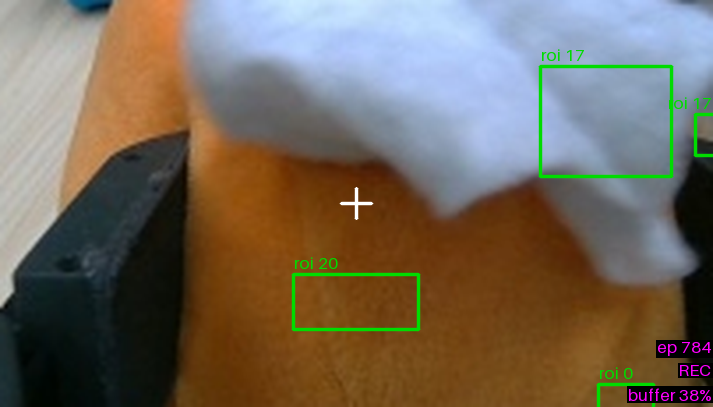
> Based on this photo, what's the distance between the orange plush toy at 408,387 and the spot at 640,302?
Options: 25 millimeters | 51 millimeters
25 millimeters
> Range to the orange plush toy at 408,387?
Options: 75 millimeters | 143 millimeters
75 millimeters
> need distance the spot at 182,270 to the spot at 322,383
19 millimeters
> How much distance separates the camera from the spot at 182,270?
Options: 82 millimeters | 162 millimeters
82 millimeters
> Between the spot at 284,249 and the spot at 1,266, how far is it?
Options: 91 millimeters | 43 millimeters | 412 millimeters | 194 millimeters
194 millimeters
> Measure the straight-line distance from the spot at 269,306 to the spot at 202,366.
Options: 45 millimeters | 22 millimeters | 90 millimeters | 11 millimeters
11 millimeters
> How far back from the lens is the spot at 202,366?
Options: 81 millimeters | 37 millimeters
81 millimeters
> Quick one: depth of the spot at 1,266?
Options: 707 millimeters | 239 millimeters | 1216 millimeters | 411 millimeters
239 millimeters
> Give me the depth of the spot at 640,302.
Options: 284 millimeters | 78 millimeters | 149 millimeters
78 millimeters
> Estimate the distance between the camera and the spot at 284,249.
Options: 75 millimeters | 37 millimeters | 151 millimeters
75 millimeters
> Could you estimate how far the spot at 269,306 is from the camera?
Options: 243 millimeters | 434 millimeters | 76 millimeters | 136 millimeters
76 millimeters
